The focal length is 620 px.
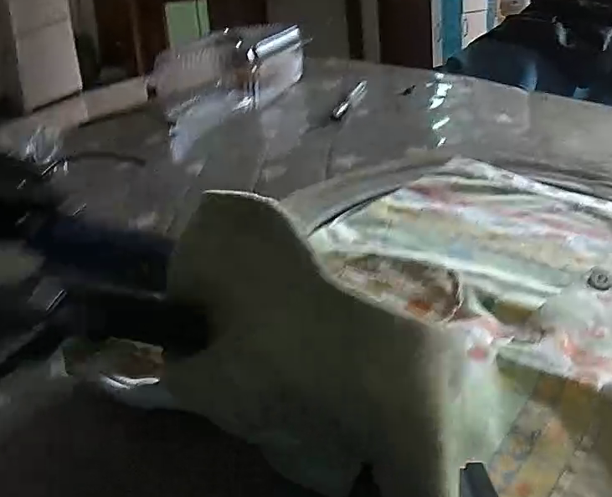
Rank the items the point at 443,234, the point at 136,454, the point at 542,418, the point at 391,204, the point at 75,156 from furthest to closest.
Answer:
the point at 75,156 > the point at 391,204 > the point at 443,234 > the point at 136,454 > the point at 542,418

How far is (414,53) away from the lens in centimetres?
287.0

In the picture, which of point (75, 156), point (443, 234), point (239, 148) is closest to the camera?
point (443, 234)

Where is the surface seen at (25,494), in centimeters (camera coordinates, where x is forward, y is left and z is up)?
(22.6, 12.0, -9.6)

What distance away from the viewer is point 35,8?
404.5 centimetres

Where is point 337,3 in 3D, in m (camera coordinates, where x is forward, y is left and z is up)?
(2.887, -0.116, 1.198)

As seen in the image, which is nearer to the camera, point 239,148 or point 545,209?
point 545,209

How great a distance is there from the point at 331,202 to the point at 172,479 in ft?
0.83

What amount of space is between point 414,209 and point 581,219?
0.360ft

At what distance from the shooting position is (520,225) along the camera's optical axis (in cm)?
37.3

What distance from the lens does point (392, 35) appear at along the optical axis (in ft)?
9.15

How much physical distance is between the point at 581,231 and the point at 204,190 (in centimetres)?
28.1

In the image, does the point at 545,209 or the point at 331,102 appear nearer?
the point at 545,209

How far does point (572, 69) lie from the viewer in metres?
1.47

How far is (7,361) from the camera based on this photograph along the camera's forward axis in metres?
0.14

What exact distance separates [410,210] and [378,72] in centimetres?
41.7

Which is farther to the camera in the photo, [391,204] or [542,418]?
[391,204]

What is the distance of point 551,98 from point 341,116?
0.23 metres

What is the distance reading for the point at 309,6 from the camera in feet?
9.84

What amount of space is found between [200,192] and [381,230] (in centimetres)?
16.4

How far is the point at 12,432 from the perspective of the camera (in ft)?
0.86

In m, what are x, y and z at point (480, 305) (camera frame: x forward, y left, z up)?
(0.296, -0.085, -0.028)

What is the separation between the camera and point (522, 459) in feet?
0.64
